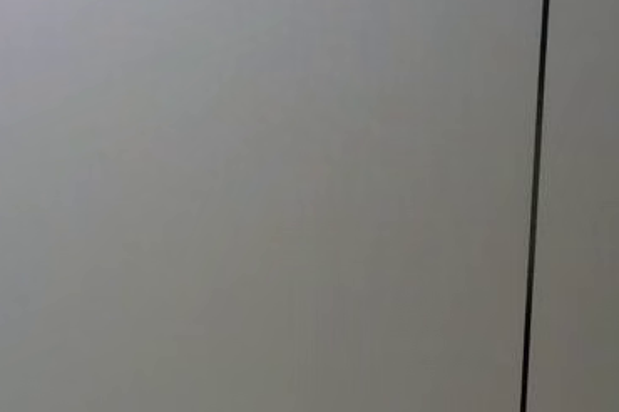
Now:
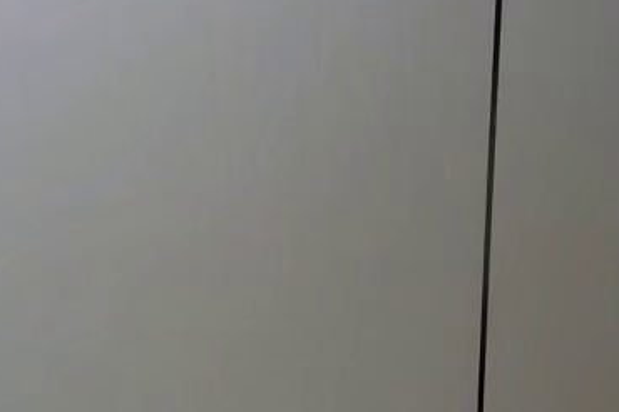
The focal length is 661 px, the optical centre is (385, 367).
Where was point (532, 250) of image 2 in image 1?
[577, 257]
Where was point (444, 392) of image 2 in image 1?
[483, 403]
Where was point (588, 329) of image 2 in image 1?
out of view
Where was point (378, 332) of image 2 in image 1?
[417, 340]
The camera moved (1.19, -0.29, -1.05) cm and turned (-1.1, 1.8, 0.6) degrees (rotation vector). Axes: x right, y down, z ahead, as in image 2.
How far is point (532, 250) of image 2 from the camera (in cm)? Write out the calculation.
Same point in image 1: (577, 257)
Lens distortion: small
Corrected for the turn = (577, 257) rotated by (1.1, -1.8, -0.6) degrees = (554, 243)
Shift in x = 554 - 532 = 22 px
Pixels from centre = 554 - 385 = 169 px
Depth = (focal length · move right - pixels from centre · move ahead) / shift = (661 · 1.19 - 169 · (-1.05)) / 22 = (786.59 - (-177.45)) / 22 = 964.04 / 22 = 43.8 cm
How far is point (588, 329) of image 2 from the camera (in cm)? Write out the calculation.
Same point in image 1: out of view, so can't triangulate
Depth ≈ 44.3 cm
